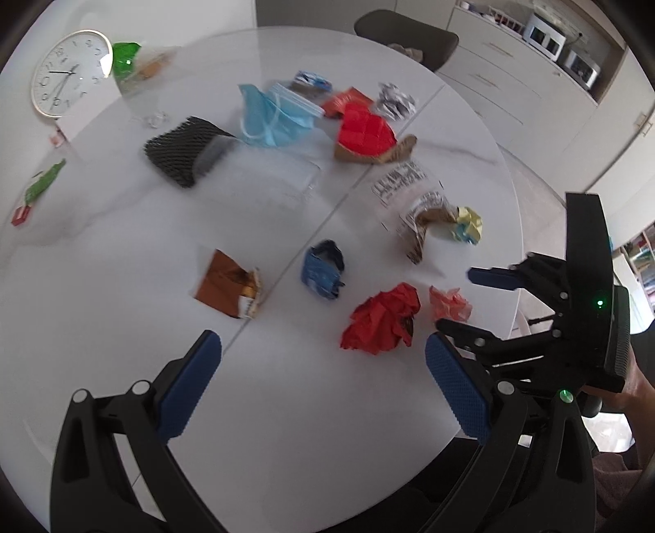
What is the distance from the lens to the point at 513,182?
1.394 m

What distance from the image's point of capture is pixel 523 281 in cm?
16.8

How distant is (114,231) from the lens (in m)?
0.242

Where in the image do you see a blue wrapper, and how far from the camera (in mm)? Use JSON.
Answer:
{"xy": [323, 269], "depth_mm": 205}

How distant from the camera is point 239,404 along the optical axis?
18.8 cm

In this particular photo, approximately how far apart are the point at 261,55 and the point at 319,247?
1.814 feet

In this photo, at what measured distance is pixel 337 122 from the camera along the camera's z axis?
1.070 feet

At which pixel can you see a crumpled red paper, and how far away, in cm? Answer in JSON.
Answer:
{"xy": [382, 320], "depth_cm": 18.3}

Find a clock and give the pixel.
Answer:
(68, 71)

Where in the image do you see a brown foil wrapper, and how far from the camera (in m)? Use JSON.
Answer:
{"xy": [229, 290], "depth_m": 0.215}

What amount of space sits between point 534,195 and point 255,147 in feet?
6.770

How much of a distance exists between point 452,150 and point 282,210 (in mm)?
279

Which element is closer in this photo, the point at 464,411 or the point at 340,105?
the point at 464,411

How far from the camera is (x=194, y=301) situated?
0.719ft

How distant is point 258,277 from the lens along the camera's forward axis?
23.1 centimetres

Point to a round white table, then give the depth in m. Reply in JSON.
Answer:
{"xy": [287, 411], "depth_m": 0.190}

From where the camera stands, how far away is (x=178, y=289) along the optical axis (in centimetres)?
22.2

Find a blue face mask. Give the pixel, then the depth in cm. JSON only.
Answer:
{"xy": [272, 116], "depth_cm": 25.3}

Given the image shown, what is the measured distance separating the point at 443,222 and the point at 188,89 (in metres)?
0.537

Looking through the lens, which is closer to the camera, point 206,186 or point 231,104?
point 206,186

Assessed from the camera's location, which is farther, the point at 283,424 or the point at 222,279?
the point at 222,279

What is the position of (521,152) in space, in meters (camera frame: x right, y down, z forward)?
(1.601, -0.919, 1.400)

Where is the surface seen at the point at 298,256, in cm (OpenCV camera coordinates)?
(-2.3, -1.0, 24.2)
